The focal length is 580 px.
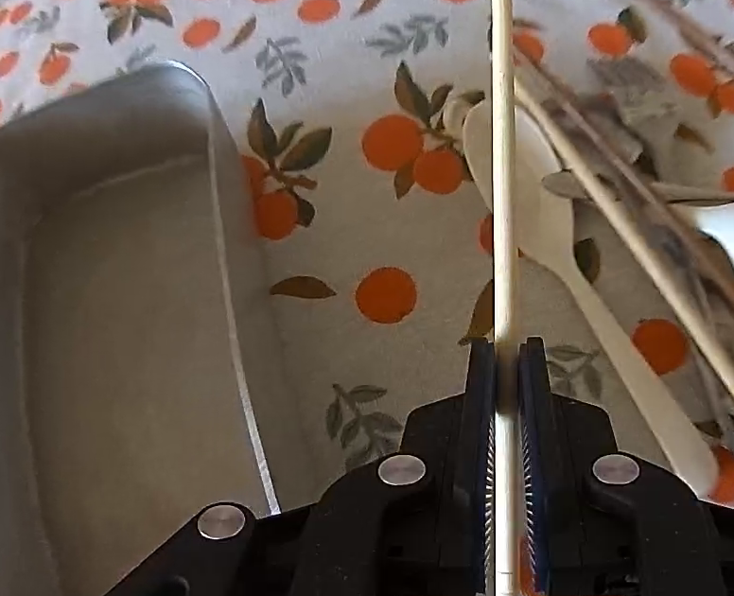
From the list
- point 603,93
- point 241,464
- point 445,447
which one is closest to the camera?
point 445,447

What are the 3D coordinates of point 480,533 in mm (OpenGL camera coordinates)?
(14, -34, -77)

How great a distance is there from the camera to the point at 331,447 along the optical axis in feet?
0.616

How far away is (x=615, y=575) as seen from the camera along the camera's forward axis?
0.218 ft

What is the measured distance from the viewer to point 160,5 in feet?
0.918

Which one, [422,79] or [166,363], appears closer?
[166,363]

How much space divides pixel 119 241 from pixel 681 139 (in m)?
0.236

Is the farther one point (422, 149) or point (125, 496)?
point (422, 149)

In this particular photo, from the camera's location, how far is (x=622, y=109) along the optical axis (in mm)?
204

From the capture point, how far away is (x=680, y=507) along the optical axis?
0.069 m

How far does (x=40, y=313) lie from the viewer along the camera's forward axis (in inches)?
8.66

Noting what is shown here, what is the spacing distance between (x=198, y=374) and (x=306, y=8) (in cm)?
17.9

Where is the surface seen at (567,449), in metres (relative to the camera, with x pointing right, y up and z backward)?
(0.030, -0.025, -0.086)

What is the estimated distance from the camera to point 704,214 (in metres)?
0.180

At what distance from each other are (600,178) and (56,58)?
0.963 ft

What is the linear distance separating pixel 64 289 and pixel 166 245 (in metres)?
0.052

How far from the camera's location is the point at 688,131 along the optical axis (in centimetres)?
20.8

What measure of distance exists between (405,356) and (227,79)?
0.151 m

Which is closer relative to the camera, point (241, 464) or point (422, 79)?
point (241, 464)

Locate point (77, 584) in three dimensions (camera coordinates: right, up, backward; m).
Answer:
(-0.114, -0.108, -0.181)

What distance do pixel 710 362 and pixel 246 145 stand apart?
0.199 meters

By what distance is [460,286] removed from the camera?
200 mm

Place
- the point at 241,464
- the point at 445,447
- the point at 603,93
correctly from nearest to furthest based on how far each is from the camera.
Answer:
the point at 445,447 < the point at 241,464 < the point at 603,93
